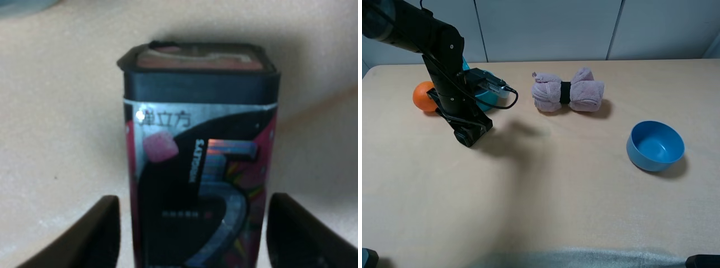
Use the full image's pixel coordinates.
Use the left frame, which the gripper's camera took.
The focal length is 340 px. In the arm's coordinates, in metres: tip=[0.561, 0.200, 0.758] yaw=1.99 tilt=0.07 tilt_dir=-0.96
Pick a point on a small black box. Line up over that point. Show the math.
Small black box: pixel (198, 168)
Spot straight below the gripper: (191, 218)
Error right in the picture ~ 0.002 m
Error up in the picture ~ 0.030 m
Picture right, in the arm's axes = (cos(yaw), sin(yaw)) = (cos(1.99), sin(1.99)) = (-0.407, 0.913)
Picture up, in the arm's axes = (-sin(yaw), cos(yaw)) = (-0.913, -0.407)
Move = error right * picture right + error up * picture up = 0.002 * (-0.407, 0.913) + 0.030 * (-0.913, -0.407) = (-0.028, -0.010) m
New position = tip + move = (0.561, 0.200) + (-0.028, -0.010) = (0.533, 0.190) m
Distance to move = sqrt((-0.028)**2 + (-0.010)**2) = 0.030 m
Lined up already (within 0.02 m)? 0.030 >= 0.02, so no
